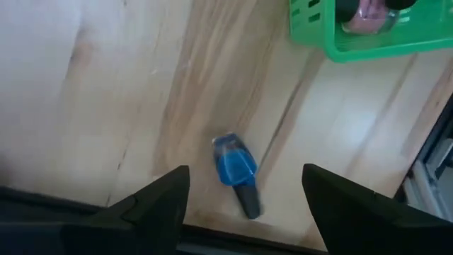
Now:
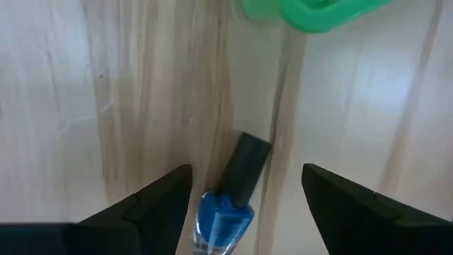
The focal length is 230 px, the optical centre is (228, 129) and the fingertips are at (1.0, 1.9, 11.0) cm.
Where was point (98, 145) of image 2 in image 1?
[168, 90]
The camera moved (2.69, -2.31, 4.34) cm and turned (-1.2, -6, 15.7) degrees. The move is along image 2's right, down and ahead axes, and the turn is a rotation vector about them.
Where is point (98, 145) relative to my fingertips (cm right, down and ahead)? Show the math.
Same point in image 1: (168, 90)
Lens distortion: small
Without the rotation = (168, 90) rotated by (1.2, 6, -15.7) degrees = (184, 100)
Disparity in x = 184 − 98 = 86 px
Pixels from centre = 184 − 228 = -44 px
Depth = (focal length × move right − pixels from centre × move ahead) ÷ disparity = (230 × 2.69 − (-44) × 4.34) ÷ 86 = (618.7 − (-190.96)) ÷ 86 = 809.66 ÷ 86 = 9.4 cm
Right of the camera = (x − centre x) × depth ÷ focal length = (98 − 228) × 9.4 ÷ 230 = -5.3 cm
Down from the camera = (y − centre y) × depth ÷ focal length = (145 − 129) × 9.4 ÷ 230 = 0.7 cm
From the fingertips = (right, down, depth) − fingertips = (-5.3, 0.7, 9.4) − (1.0, 1.9, 11.0) = (-6.3, -1.2, -1.6) cm
Would the fingertips close on that exact spot? no
